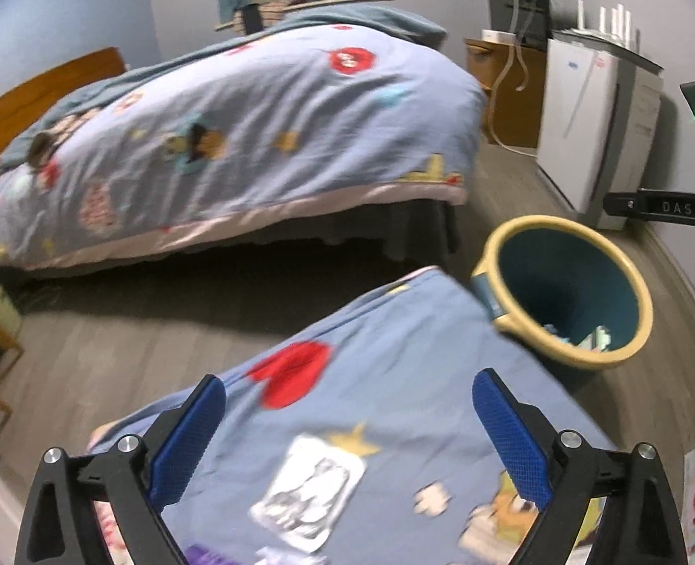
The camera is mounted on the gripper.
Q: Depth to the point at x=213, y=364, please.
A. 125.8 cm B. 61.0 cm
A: B. 61.0 cm
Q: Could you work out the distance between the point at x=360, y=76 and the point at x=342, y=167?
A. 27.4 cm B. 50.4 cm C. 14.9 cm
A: C. 14.9 cm
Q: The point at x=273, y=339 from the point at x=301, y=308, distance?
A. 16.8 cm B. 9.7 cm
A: B. 9.7 cm
